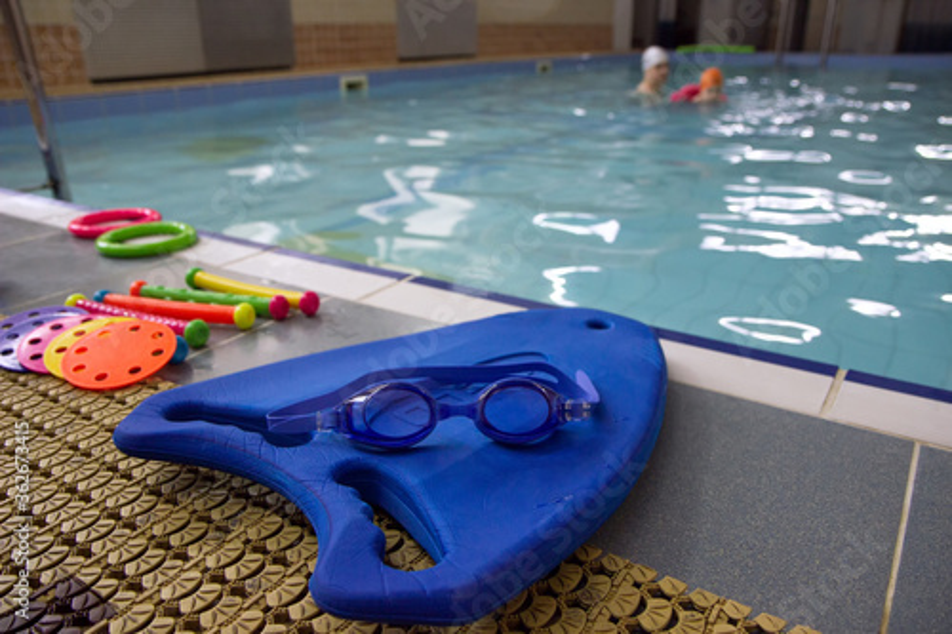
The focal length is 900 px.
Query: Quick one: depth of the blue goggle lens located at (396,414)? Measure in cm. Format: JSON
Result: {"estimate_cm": 64}
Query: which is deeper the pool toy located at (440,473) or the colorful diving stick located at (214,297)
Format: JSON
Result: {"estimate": "colorful diving stick"}
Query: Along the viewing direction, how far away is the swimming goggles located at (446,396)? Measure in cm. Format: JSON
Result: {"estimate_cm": 69}
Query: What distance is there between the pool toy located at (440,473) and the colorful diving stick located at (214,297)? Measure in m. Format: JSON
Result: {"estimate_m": 0.45}
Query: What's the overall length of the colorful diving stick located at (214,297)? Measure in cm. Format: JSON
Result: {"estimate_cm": 17}
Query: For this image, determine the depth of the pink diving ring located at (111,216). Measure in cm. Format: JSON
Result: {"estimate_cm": 131}
